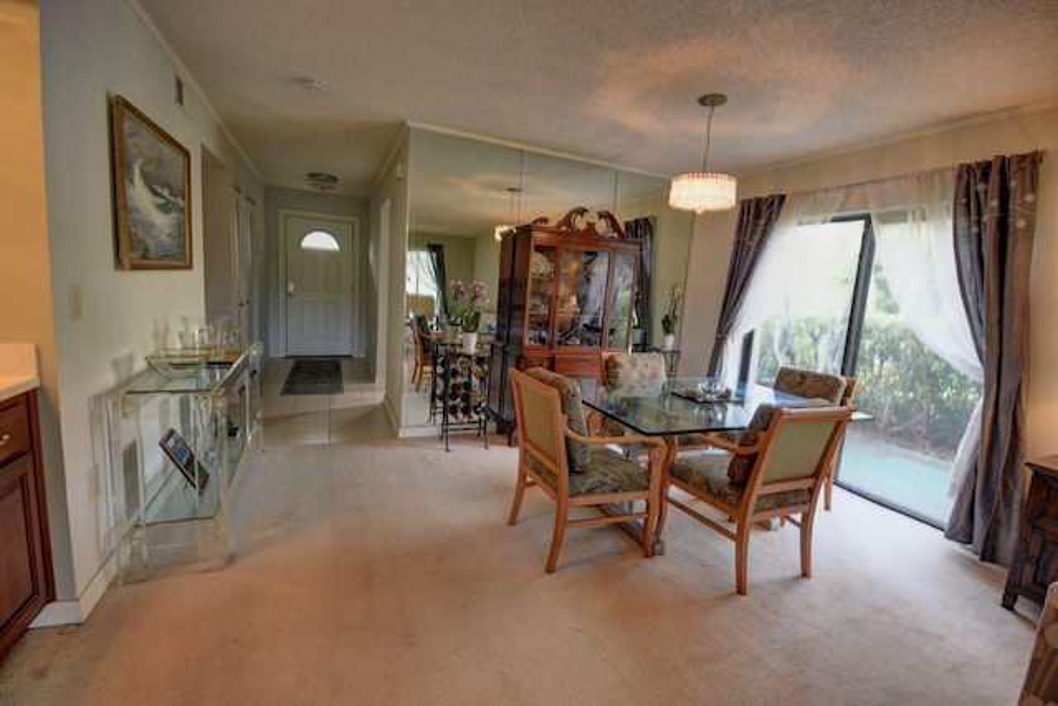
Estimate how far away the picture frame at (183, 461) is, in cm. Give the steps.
Edges: (164, 433), (206, 487)
True size ≈ 32.7 cm
Size in the image = √((206 - 164)² + (487 - 433)²) = 68 px
Focal length ≈ 480 px
Distance from the camera = focal length × true size / size in the image = 480 × 32.7 / 68 = 230.8 cm
